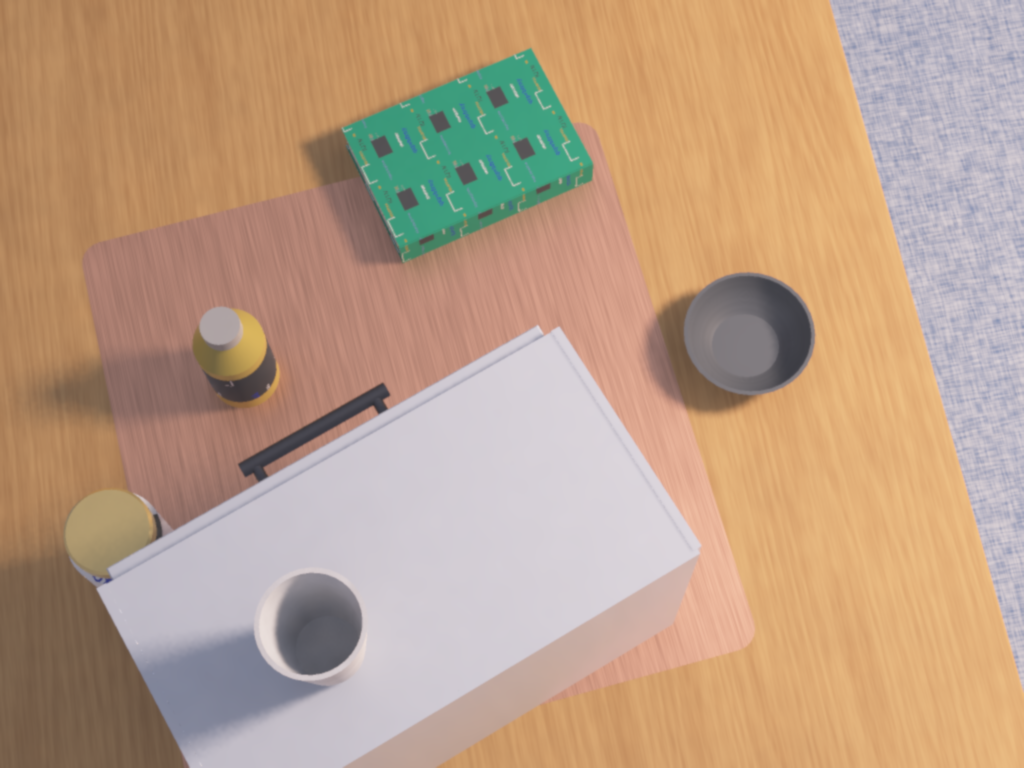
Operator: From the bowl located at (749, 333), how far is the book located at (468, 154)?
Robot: 0.27m
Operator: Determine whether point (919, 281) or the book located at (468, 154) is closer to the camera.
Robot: the book located at (468, 154)
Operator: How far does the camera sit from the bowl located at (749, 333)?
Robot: 1.35m
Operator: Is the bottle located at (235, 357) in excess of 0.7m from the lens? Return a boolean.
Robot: true
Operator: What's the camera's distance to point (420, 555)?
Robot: 1.06m
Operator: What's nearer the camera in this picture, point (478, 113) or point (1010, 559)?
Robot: point (478, 113)
